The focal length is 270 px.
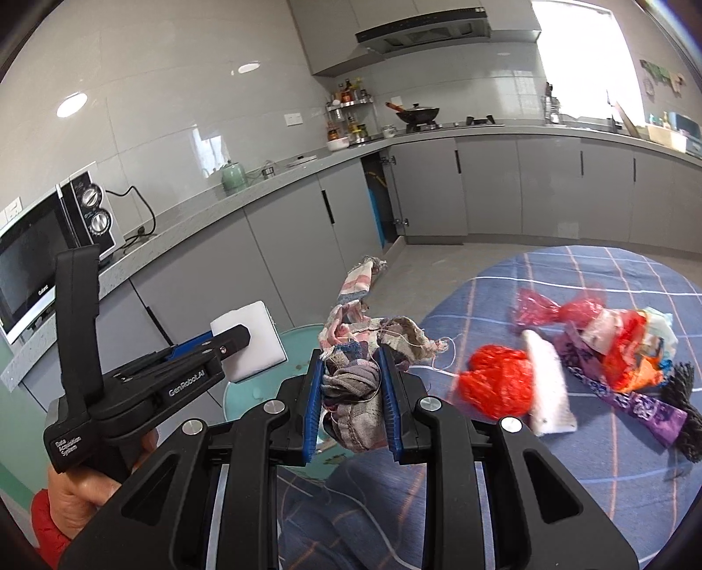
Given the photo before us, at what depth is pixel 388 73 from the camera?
1.669 m

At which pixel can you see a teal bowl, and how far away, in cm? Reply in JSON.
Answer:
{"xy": [246, 395], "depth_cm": 36.2}

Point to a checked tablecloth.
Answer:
[592, 482]

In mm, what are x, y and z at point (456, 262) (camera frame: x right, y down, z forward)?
(677, -159, 1577)

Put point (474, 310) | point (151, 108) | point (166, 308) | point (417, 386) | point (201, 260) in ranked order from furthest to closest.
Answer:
point (151, 108)
point (201, 260)
point (166, 308)
point (474, 310)
point (417, 386)

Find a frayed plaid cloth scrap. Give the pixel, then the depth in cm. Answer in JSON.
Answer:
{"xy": [353, 386], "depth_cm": 10.4}

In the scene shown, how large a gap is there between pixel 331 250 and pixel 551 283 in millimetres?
911

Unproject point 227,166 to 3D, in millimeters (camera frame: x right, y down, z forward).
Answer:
(-594, -601, 1155)

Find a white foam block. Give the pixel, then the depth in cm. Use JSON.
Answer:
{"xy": [252, 347], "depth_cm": 20.8}

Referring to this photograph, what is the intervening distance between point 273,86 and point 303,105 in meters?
0.308

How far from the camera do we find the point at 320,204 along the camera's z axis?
104.5 cm

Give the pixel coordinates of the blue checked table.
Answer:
(592,461)

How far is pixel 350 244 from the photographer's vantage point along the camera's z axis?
4.142 feet

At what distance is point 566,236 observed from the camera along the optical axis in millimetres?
1294

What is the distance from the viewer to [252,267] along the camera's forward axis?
0.789m

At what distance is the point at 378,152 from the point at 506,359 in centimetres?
172.0

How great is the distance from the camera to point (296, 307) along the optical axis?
97.4 centimetres

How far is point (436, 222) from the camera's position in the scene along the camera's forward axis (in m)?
1.735

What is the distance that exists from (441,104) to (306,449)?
2284 mm

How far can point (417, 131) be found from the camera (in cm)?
159.3

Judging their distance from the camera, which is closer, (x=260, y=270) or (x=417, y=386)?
(x=417, y=386)

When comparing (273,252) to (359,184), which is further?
(359,184)
